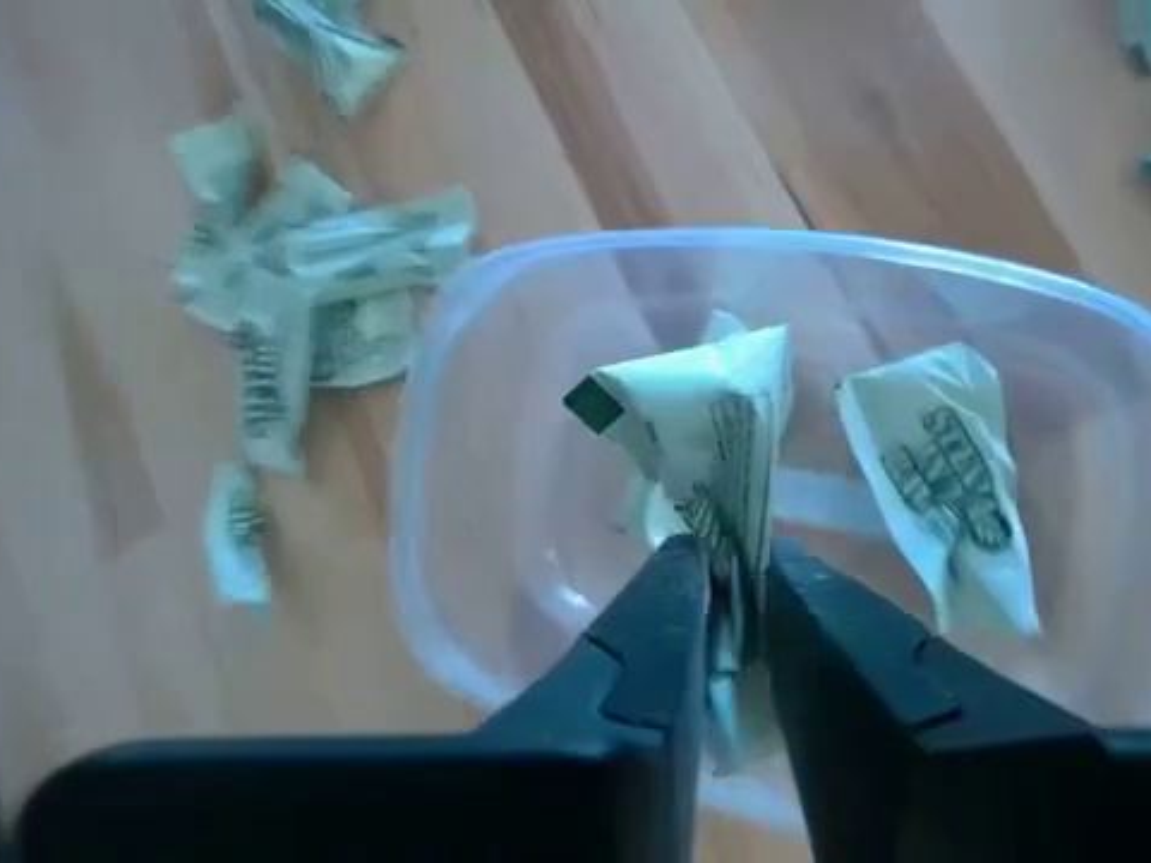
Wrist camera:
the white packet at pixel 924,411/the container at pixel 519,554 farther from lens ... container
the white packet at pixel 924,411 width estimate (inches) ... 1
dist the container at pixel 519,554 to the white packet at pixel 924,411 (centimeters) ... 11
